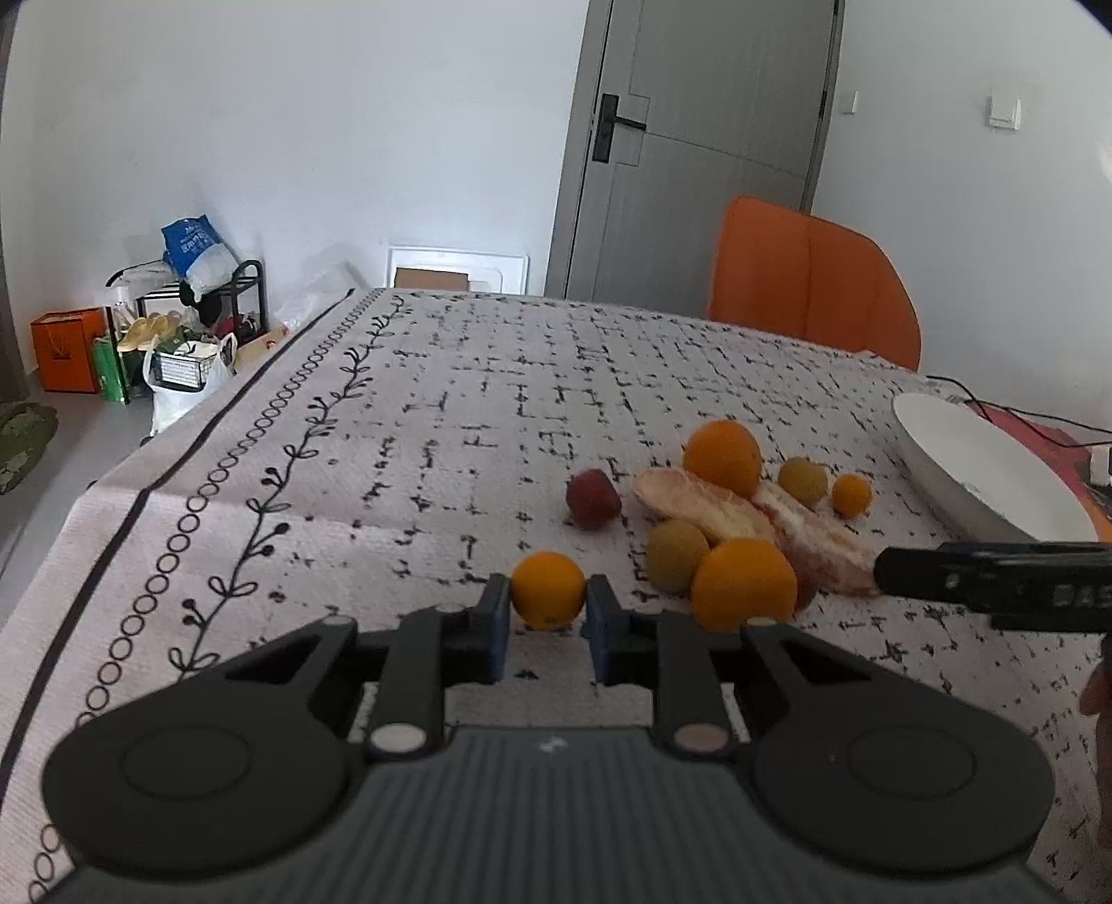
depth from camera for the white bowl
(A) 311 millimetres
(B) 160 millimetres
Answer: (A) 311 millimetres
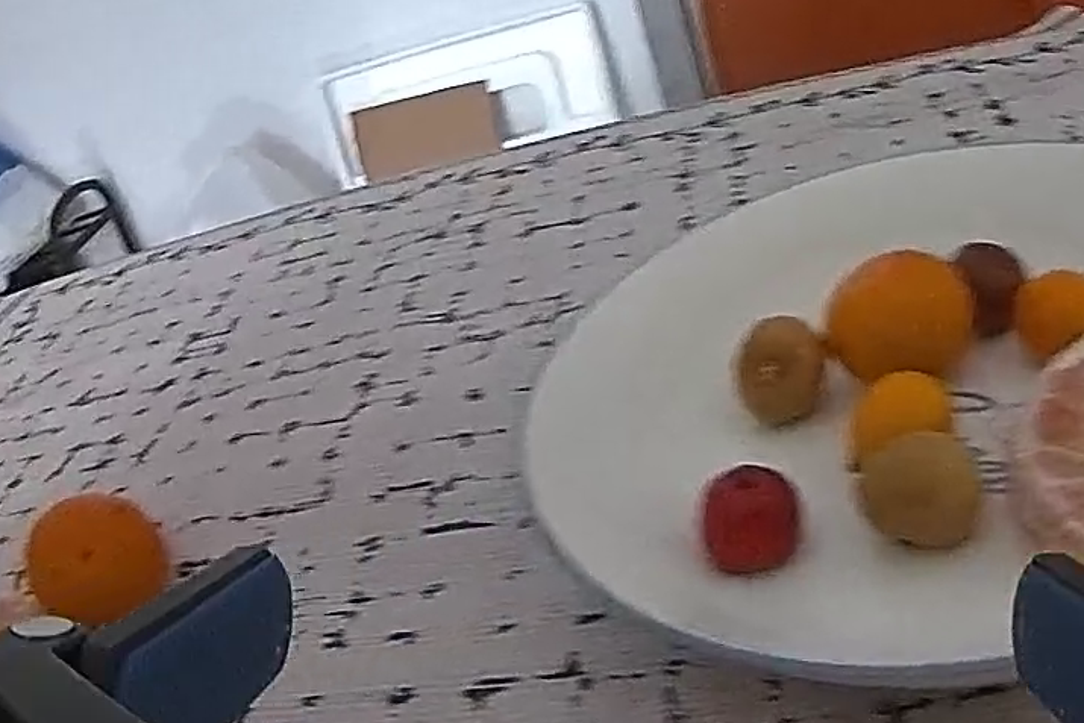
depth from camera for the brownish fruit at <921, 490>
(A) 125 millimetres
(B) 237 millimetres
Answer: (B) 237 millimetres
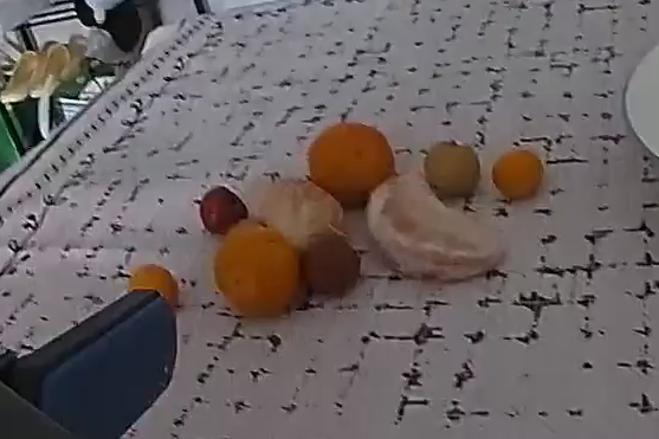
depth from camera for the small orange at <353, 159>
(A) 943 millimetres
(B) 435 millimetres
Answer: (B) 435 millimetres
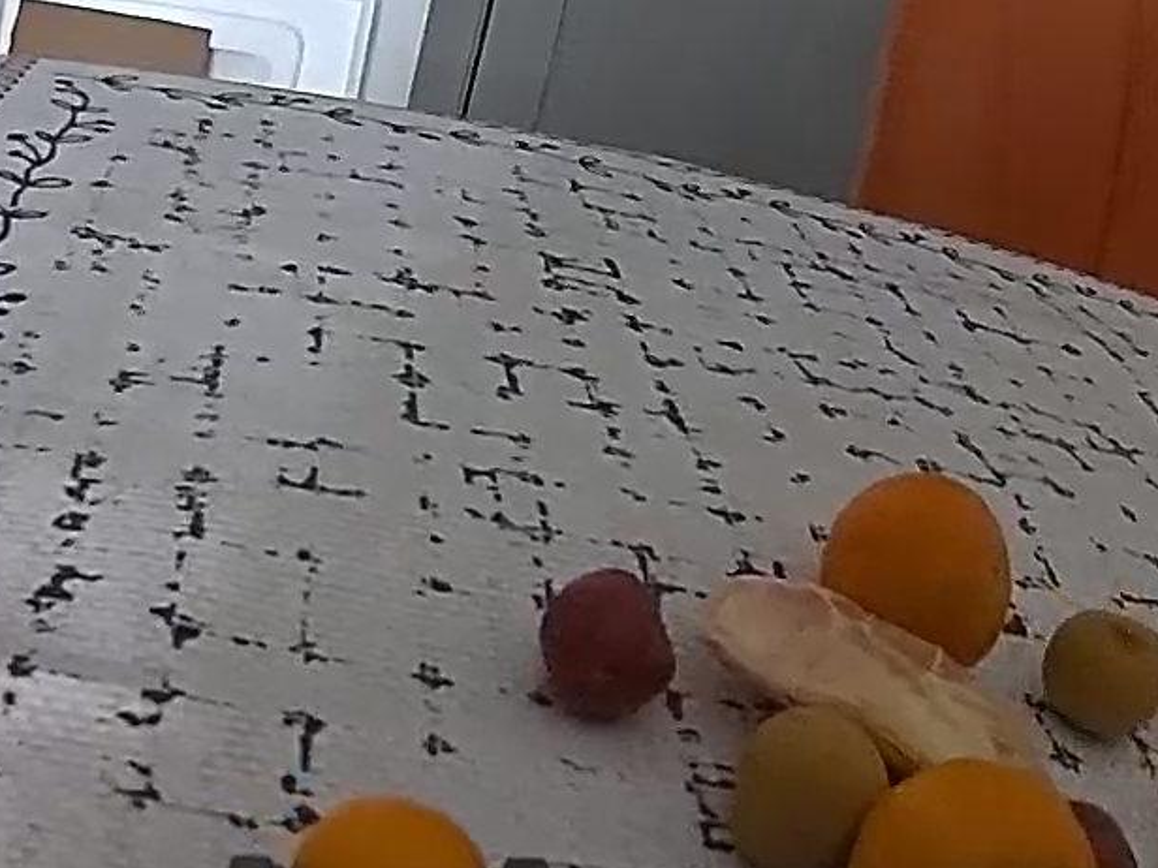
depth from camera for the greenish fruit at <811, 778>
(A) 132 millimetres
(B) 332 millimetres
(C) 526 millimetres
(D) 209 millimetres
Answer: (D) 209 millimetres
